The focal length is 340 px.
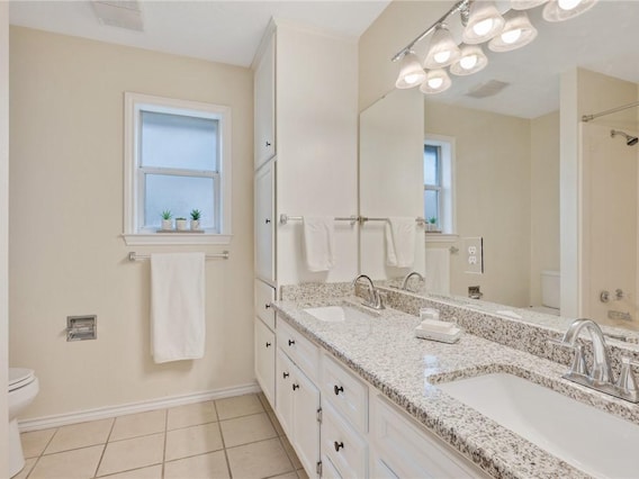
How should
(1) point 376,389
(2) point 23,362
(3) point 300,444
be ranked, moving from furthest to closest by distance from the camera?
(2) point 23,362, (3) point 300,444, (1) point 376,389

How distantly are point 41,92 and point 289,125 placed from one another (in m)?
1.65

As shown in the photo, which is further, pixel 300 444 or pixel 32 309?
pixel 32 309

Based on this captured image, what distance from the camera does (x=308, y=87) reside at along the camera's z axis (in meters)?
2.21

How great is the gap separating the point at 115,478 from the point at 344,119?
2.46 metres

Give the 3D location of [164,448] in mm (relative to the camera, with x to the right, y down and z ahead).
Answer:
(-920, 1238, 1997)

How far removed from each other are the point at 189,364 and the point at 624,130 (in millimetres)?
2737

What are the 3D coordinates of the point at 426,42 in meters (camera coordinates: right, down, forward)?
(0.55, -1.02, 1.76)

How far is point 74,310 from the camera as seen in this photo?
2.27 m

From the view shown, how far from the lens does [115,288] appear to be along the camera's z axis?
92.9 inches

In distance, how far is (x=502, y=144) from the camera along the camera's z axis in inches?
56.3

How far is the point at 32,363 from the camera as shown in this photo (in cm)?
218

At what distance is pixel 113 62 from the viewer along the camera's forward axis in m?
2.35

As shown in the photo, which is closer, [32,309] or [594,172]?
[594,172]

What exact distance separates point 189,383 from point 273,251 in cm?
129

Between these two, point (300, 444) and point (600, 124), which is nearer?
point (600, 124)

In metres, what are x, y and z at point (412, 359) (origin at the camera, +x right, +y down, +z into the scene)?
(0.30, 0.39, 1.11)

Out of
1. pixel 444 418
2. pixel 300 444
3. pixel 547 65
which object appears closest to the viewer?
pixel 444 418

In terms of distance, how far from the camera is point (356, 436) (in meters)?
1.12

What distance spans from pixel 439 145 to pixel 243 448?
2010 mm

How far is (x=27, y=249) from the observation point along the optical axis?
2.16 metres

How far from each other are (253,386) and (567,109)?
2617 mm

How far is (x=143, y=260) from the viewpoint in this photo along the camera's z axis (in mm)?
2412
